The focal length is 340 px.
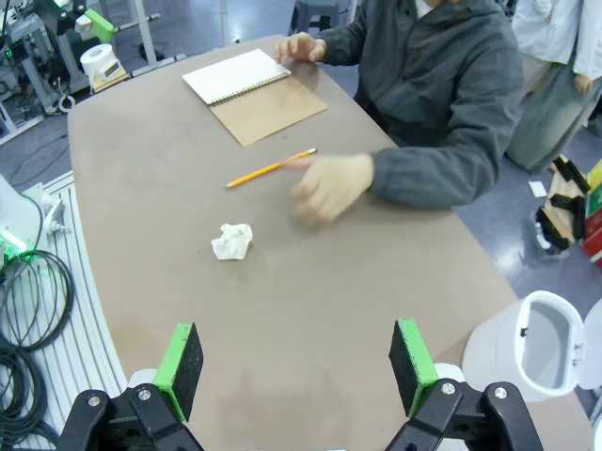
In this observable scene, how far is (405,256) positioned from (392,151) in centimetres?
16.6

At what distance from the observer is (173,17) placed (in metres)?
2.611

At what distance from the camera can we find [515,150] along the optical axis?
184.0 centimetres

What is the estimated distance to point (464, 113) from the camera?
1.741 feet

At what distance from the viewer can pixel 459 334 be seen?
1.530 feet

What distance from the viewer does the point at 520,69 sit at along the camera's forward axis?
49.1 centimetres

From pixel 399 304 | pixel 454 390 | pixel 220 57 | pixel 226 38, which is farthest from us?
pixel 226 38

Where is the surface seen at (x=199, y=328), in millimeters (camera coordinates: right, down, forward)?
(-141, 129, 447)

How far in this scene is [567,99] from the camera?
1.297 m

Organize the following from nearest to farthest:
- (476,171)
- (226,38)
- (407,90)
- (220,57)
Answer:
(476,171) → (407,90) → (220,57) → (226,38)

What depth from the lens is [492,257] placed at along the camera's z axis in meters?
1.584

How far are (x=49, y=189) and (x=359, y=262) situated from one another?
76.9 cm

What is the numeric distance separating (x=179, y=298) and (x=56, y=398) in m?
0.370

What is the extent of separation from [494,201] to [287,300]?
1.731 m

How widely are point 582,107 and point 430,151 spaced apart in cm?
158.4

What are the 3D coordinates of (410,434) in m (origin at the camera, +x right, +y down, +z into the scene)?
(0.027, 0.050, 0.072)

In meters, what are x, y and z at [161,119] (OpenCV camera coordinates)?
(-0.288, -0.237, 0.634)

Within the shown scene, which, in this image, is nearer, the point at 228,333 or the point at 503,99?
the point at 228,333

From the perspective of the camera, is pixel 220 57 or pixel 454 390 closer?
pixel 454 390

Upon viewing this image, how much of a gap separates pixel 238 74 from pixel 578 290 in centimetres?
207.1

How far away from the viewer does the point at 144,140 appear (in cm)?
60.5

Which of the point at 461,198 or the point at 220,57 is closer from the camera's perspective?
the point at 461,198

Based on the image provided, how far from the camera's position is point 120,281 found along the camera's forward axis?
467 mm
